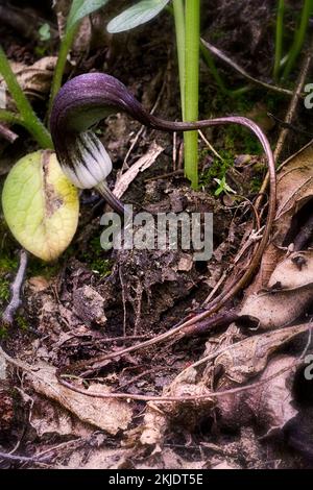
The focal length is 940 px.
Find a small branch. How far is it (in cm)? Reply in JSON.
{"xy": [243, 71], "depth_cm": 31.0}
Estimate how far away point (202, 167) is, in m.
0.300
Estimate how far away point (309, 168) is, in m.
0.280
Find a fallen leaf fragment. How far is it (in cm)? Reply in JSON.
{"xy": [83, 403], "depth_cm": 25.6}
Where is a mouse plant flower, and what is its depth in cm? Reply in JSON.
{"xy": [102, 104], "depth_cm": 26.4}
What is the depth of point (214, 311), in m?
0.265
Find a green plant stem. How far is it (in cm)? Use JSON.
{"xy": [62, 64], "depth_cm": 30.5}
